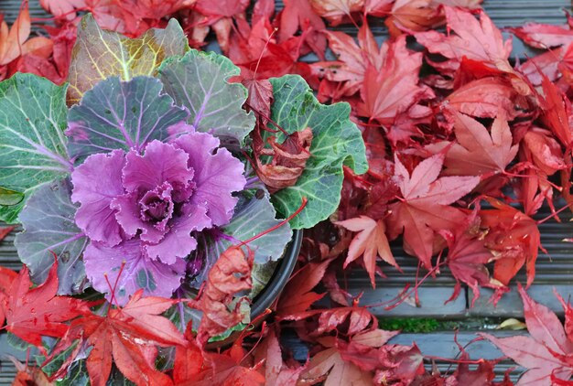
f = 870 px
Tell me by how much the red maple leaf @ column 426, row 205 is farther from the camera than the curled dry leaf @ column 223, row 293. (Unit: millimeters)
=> 166 mm.
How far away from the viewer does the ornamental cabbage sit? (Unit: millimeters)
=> 622 mm.
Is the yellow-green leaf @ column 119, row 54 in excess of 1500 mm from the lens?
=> No.
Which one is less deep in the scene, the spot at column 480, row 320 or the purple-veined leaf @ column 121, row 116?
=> The purple-veined leaf @ column 121, row 116.
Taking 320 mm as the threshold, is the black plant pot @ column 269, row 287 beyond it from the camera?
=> Yes.
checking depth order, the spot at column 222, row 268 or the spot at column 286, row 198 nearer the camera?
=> The spot at column 222, row 268.
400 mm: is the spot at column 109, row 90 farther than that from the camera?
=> Yes.
